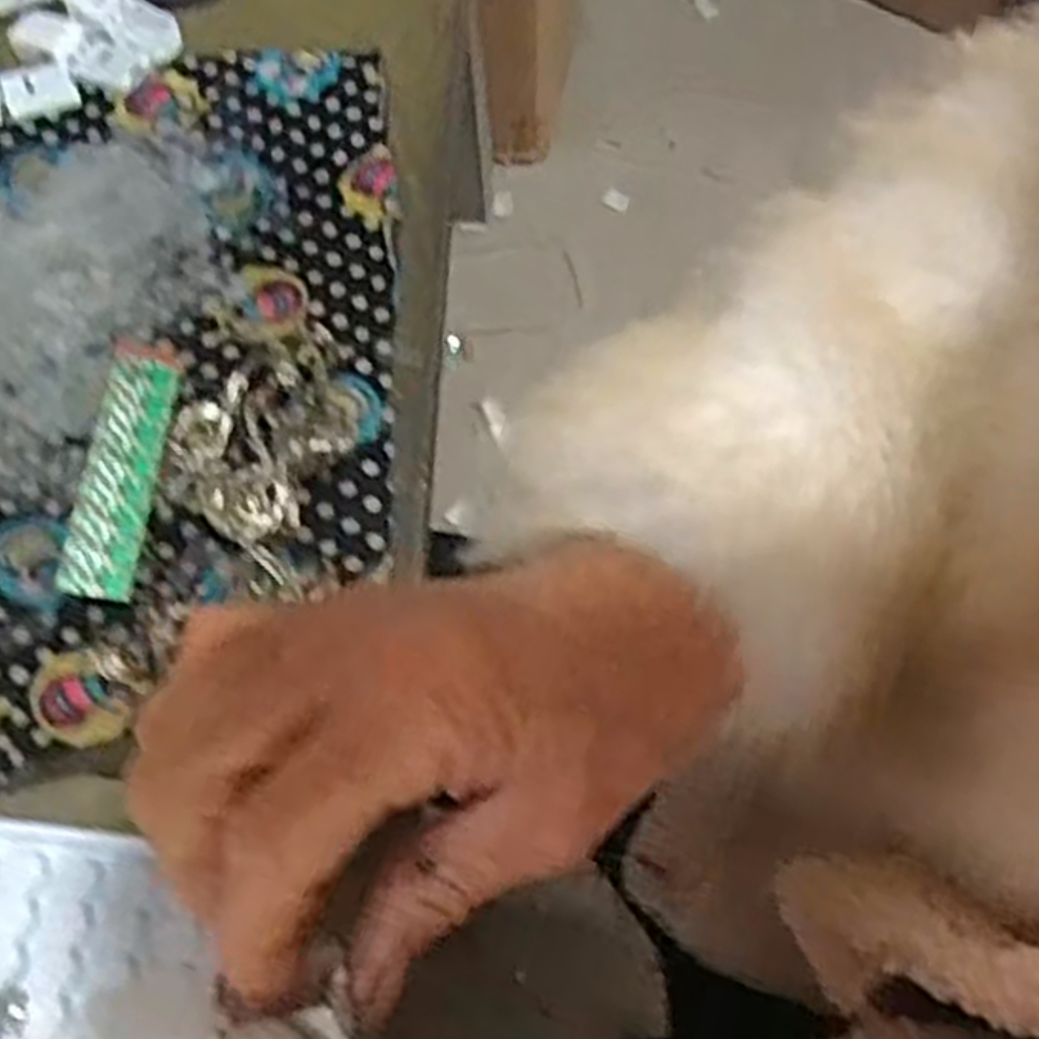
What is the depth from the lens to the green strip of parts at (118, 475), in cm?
39.1
